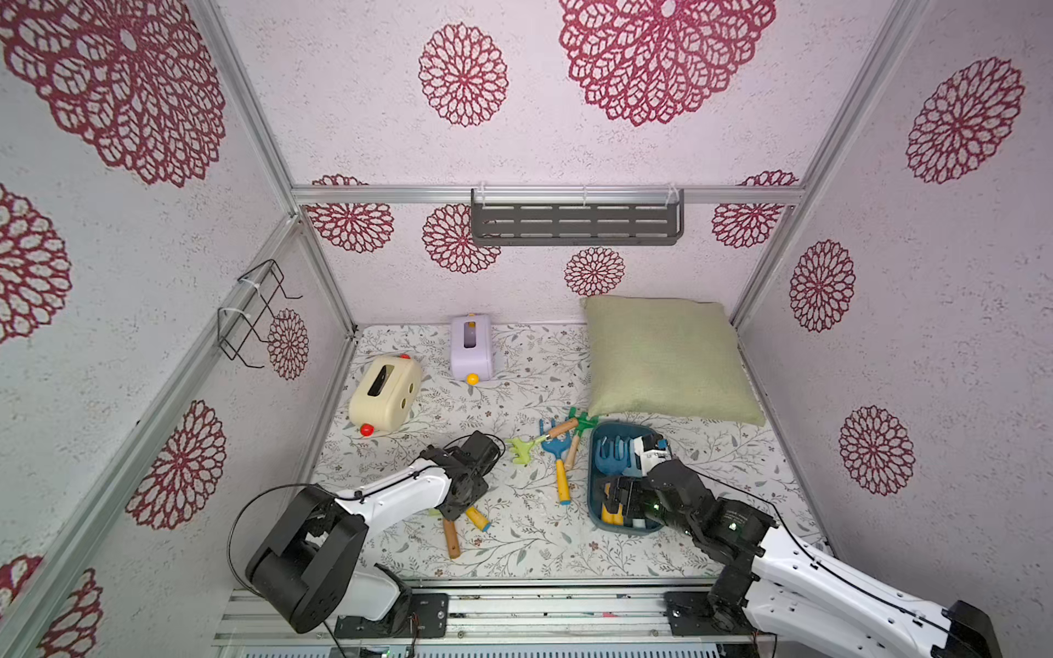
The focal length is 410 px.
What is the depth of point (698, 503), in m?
0.590
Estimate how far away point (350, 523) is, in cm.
44.7
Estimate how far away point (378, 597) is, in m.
0.602
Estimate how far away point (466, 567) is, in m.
0.813
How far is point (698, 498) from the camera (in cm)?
59.0
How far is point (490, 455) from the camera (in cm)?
74.2
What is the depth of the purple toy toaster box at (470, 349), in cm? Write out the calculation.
Opposite edges: (449, 349), (491, 349)
Physical span ≈ 11.0 cm
Span in the image = 491 - 449 = 42 px
Depth = focal length * physical span / span in the image = 410 * 11.0 / 42 = 107.4 cm
